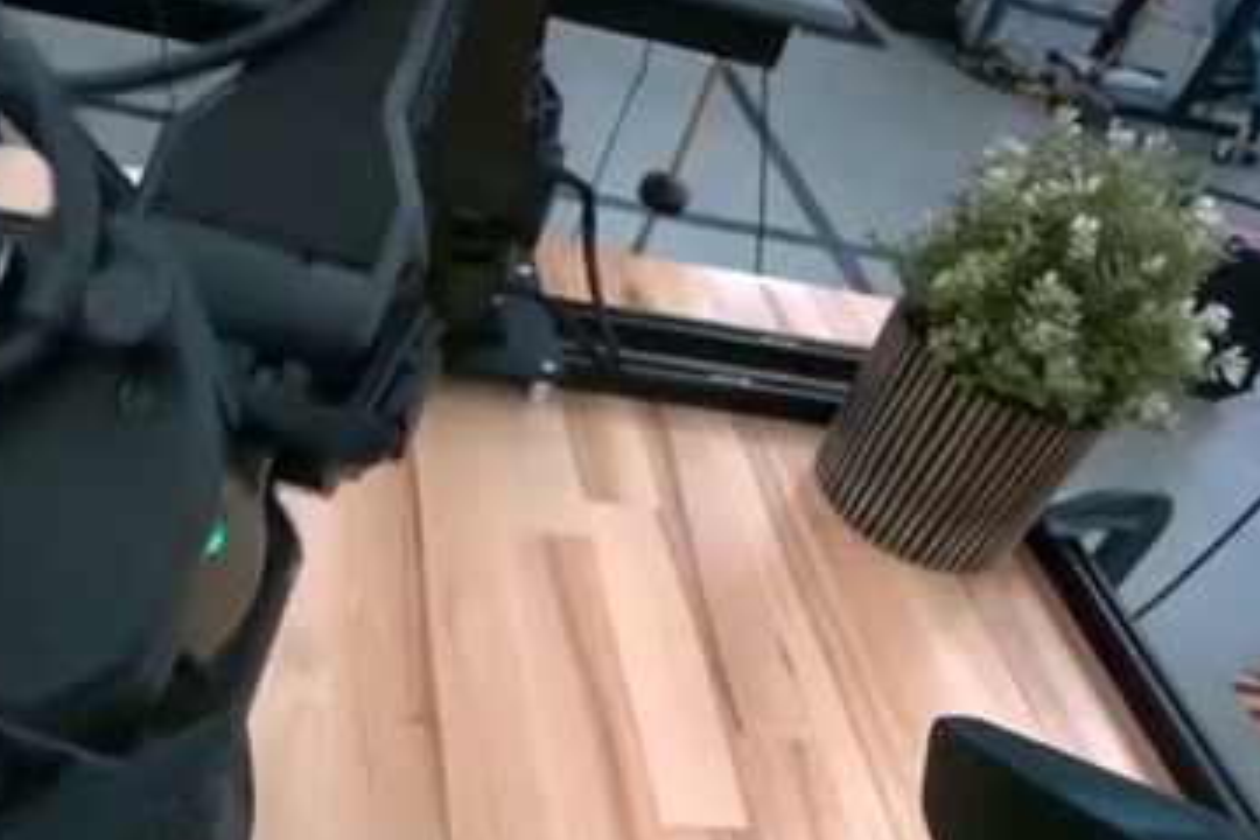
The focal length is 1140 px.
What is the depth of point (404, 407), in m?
0.268
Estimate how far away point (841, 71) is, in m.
4.070
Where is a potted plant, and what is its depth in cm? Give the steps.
Position in the image: (1048, 344)
Edge pixels: (923, 222), (1094, 440)
Span in the image = √((1094 - 923)² + (440 - 222)²) = 277 px
Physical span ≈ 14.4 cm
Distance = focal length × physical span / span in the image = 1140 × 14.4 / 277 = 59.3 cm
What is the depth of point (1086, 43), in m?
4.642
